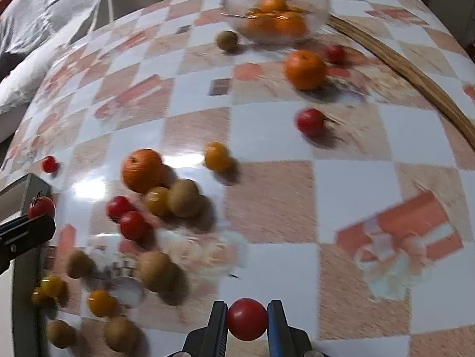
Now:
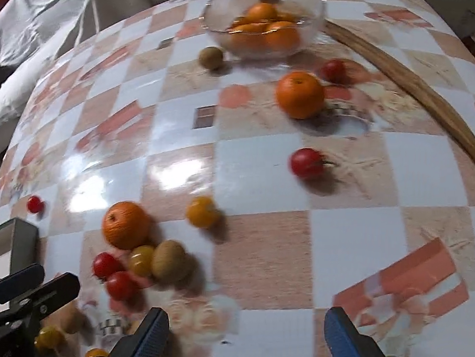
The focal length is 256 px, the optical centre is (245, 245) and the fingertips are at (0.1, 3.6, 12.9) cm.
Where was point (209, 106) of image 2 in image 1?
[224, 78]
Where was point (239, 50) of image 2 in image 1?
[253, 35]
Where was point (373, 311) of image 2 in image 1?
[374, 248]
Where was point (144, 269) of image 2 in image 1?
[159, 206]
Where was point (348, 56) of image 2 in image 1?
[348, 44]
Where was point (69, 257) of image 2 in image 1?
[81, 207]
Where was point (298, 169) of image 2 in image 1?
[302, 124]
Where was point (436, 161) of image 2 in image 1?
[425, 129]
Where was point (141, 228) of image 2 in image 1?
[158, 173]
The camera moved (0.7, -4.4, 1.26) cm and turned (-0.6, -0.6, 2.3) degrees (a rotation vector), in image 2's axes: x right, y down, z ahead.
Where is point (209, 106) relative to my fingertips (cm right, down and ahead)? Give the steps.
In image 1: (224, 78)
Lens distortion: too large to triangulate
Depth ≈ 20.0 cm
Right of the camera ≈ -3.2 cm
Down from the camera ≈ -12.2 cm
Offset = (right, down, depth) - fingertips = (-3.2, -12.2, 20.0) - (0.1, 3.6, 12.9) = (-3.3, -15.8, 7.1) cm
Would closing now pinch that exact spot? no
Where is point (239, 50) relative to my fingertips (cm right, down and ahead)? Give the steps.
In image 1: (253, 35)
Lens distortion: too large to triangulate
Depth ≈ 18.3 cm
Right of the camera ≈ -0.6 cm
Down from the camera ≈ -17.7 cm
Offset = (right, down, depth) - fingertips = (-0.6, -17.7, 18.3) - (0.1, 3.6, 12.9) = (-0.7, -21.3, 5.4) cm
Would closing now pinch that exact spot? no
